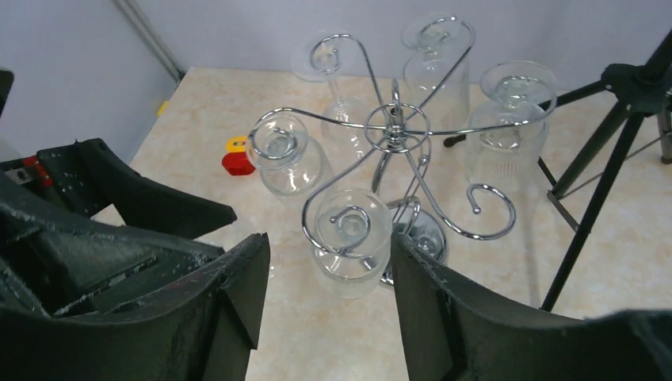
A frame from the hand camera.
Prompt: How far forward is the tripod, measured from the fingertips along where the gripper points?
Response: 21.6 centimetres

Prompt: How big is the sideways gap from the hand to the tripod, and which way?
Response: Right: 30.5 centimetres

